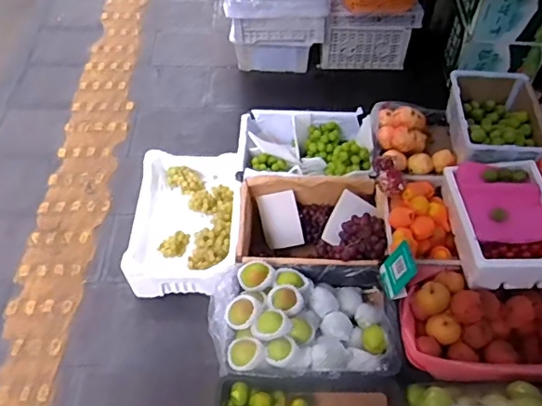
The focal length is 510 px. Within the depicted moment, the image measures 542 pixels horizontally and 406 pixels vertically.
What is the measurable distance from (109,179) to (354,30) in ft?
4.165

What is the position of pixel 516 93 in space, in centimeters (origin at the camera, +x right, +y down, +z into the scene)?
(91.0, -40.7, 185.7)

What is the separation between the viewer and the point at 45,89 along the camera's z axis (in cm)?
239.6

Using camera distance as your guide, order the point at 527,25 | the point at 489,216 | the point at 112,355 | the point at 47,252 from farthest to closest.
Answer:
the point at 527,25 > the point at 47,252 > the point at 112,355 > the point at 489,216

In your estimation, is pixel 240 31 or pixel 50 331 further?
pixel 240 31

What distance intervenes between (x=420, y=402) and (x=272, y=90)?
5.550 ft

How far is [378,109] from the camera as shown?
191.2 centimetres

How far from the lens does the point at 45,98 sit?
7.821 ft

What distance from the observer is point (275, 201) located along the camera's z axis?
1.754m

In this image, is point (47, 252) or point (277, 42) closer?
point (47, 252)

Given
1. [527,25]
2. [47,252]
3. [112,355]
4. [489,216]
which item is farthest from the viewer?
[527,25]

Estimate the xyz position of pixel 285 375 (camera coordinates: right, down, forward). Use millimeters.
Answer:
(41, 466, 1372)

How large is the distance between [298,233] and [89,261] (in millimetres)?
765

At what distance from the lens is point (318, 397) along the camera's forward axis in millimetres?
1381

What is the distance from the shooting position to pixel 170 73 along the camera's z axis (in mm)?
2499

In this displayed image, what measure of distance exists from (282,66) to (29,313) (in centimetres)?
150.4

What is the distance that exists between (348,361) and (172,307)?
0.666 m

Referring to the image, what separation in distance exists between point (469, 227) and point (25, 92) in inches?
77.02

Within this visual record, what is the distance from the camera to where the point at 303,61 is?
8.065ft

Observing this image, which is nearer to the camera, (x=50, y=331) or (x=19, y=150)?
(x=50, y=331)

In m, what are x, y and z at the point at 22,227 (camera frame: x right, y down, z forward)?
(-0.970, 0.098, 2.106)

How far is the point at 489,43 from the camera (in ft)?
7.391

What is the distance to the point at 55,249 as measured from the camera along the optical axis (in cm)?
195.2
